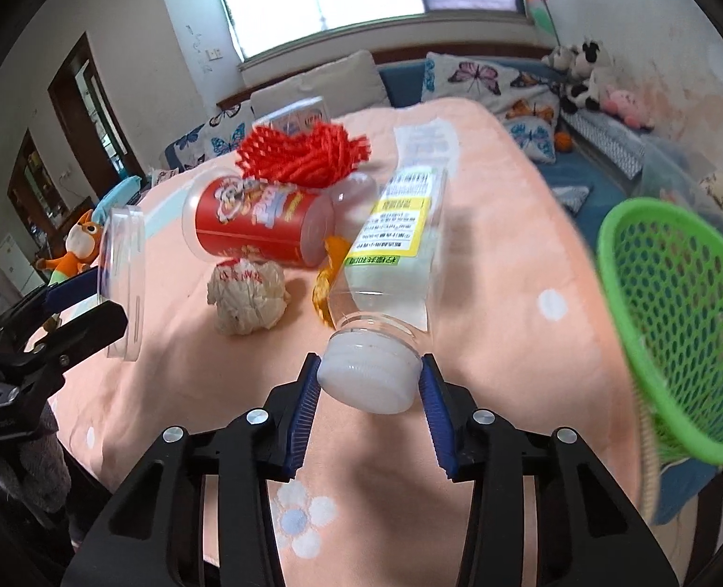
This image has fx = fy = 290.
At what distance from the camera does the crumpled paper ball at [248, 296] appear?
It's about 0.174 metres away.
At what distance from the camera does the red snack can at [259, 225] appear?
It's about 0.197 metres away.
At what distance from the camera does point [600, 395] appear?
It's about 0.107 metres away.
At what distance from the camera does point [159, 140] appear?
It's about 1.385 metres away.
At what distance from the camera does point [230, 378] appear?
It's about 0.175 metres away.
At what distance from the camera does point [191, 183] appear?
It's about 0.537 metres away.
